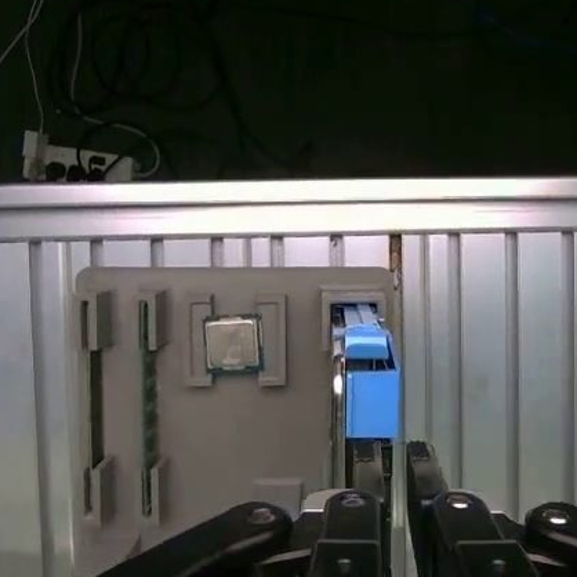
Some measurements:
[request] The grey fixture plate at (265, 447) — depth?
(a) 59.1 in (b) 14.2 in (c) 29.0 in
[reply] b
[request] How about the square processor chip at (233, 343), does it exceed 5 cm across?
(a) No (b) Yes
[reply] a
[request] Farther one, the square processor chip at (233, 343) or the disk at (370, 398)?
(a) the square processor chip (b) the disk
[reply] a
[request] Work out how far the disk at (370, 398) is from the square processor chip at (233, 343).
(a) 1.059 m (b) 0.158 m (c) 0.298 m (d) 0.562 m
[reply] b
